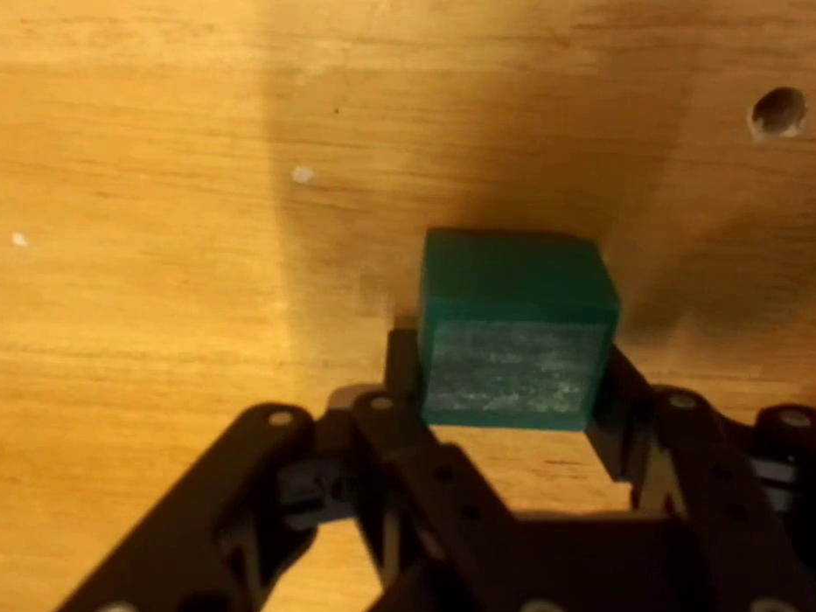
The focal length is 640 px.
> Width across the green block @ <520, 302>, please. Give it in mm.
Just about 40 millimeters.
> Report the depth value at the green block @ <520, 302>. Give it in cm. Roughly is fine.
About 13 centimeters.
